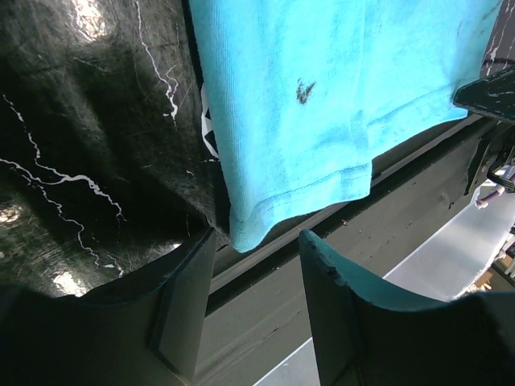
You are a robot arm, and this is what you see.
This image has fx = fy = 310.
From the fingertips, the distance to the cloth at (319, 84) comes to eight centimetres.
